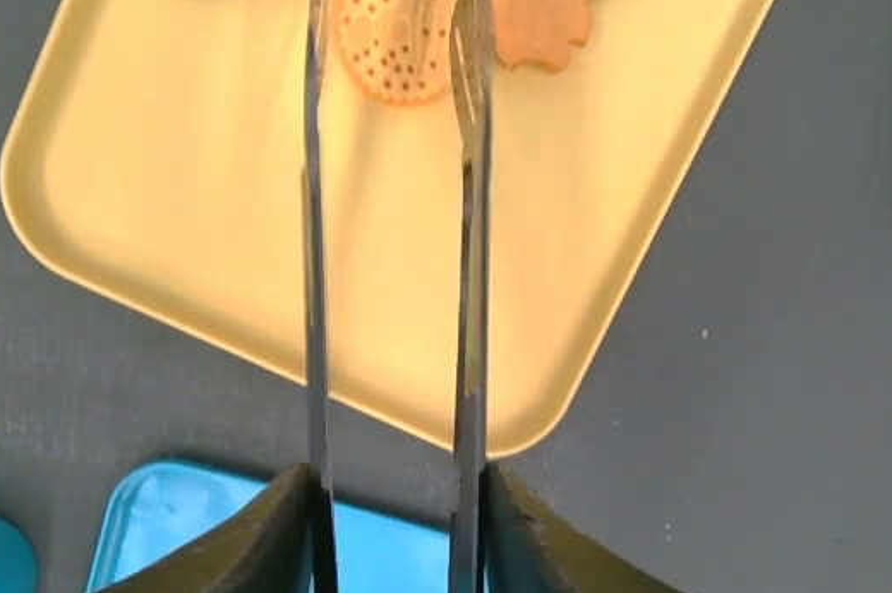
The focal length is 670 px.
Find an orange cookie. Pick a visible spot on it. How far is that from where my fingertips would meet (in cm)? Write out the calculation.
Where the fingertips would meet: pixel (399, 477), depth ≈ 14.9 cm
Orange cookie: pixel (395, 11), depth ≈ 23.4 cm
Forward = object depth − fingertip depth = 23.4 − 14.9 = 8.5 cm
Right of the fingertips ≈ -0.4 cm
Down from the fingertips ≈ -15.2 cm
Straight-line distance = √(forward² + right² + down²) = √(8.5² + (-0.4)² + (-15.2)²) = 17.4 cm
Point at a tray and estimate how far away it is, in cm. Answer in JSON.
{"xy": [151, 158], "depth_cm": 24.0}
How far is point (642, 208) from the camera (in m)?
0.261
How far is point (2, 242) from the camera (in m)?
0.241
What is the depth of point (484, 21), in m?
0.238
